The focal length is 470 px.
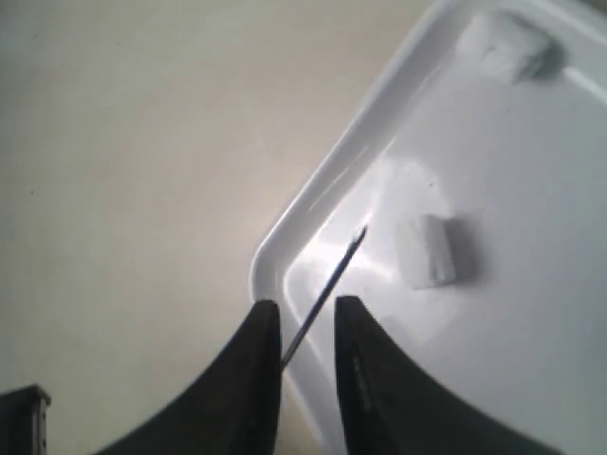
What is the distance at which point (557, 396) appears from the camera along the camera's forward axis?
0.155 metres

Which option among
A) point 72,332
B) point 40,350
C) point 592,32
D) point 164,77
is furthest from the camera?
point 40,350

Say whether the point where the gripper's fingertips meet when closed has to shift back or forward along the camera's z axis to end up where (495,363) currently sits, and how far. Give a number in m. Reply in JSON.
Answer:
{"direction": "forward", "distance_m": 0.049}

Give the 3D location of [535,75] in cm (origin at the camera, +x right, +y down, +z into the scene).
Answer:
(8.1, -4.6, 16.4)

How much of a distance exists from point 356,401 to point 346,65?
0.574 feet

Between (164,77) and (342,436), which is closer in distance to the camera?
(342,436)

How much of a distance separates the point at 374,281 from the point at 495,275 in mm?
54

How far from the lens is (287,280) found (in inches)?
9.78

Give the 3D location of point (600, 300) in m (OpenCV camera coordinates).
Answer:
(0.093, 0.029, 0.148)

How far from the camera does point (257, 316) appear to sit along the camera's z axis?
10.5cm

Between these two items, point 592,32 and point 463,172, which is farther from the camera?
point 463,172

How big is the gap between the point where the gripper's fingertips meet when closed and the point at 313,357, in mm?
118

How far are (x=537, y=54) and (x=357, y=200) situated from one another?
9.3cm

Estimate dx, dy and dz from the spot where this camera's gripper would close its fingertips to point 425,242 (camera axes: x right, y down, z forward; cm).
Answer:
(4.5, -2.1, 5.5)

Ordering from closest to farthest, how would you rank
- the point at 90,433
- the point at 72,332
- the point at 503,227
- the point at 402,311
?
the point at 503,227 → the point at 402,311 → the point at 90,433 → the point at 72,332

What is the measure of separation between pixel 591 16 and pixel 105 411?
42.7 centimetres

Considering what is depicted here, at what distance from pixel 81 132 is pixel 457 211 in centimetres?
40.6

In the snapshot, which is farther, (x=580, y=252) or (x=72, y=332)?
(x=72, y=332)

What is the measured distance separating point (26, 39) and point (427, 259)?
25.65 inches

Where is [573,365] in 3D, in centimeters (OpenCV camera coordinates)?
(8.7, 5.1, 15.2)

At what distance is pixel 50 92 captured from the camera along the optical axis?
538 millimetres

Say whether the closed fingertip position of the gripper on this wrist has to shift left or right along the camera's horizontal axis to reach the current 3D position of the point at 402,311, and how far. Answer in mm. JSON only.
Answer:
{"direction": "right", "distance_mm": 41}

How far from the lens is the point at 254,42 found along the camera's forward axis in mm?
278

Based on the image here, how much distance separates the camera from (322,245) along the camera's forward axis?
0.759 ft

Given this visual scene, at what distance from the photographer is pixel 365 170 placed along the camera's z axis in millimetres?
215

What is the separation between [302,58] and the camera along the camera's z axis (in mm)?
249

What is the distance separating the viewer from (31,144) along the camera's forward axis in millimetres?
582
